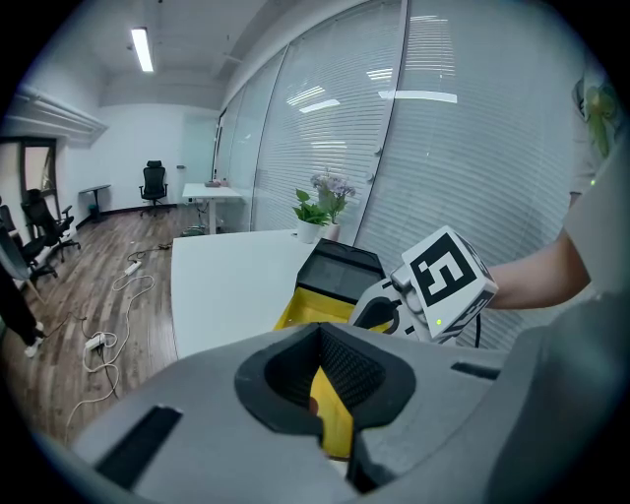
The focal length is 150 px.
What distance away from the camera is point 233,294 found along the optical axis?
0.297m

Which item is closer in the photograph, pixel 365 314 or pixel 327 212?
pixel 365 314

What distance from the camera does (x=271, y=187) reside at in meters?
1.045

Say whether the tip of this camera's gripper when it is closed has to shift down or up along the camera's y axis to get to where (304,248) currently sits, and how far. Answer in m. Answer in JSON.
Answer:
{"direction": "up", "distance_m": 0.063}

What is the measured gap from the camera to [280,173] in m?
0.944

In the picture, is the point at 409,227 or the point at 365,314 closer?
the point at 365,314

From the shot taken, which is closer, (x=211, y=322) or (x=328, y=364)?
(x=328, y=364)

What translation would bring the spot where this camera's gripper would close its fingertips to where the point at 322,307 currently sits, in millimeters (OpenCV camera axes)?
(5, 70, 200)

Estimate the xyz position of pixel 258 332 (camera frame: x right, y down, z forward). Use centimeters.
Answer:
(-10.4, 14.6, 23.7)

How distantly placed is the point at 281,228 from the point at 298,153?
506mm

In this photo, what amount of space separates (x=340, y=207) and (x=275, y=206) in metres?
0.653

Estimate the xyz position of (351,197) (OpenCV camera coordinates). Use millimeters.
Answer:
(146, -221, 587)

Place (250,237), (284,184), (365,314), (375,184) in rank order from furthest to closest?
(284,184) → (250,237) → (375,184) → (365,314)

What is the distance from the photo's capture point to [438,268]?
4.49 inches

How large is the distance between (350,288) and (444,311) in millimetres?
223

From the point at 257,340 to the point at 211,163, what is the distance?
4.323 m

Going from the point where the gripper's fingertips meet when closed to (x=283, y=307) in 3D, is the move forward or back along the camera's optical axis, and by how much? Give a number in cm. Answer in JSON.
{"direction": "forward", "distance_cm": 19.7}

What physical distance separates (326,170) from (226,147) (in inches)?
92.08

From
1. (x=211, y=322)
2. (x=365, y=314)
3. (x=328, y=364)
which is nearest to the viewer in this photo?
(x=328, y=364)

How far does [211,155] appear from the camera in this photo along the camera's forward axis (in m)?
2.761

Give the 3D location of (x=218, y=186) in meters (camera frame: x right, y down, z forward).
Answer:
(-1.381, -0.904, 1.775)

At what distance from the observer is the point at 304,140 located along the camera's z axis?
2.421 ft

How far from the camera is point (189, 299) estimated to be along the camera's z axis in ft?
0.794

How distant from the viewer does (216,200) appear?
1.375m

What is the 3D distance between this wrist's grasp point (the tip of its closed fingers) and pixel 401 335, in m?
0.109

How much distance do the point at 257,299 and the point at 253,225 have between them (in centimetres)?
121.0

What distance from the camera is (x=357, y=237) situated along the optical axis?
614 mm
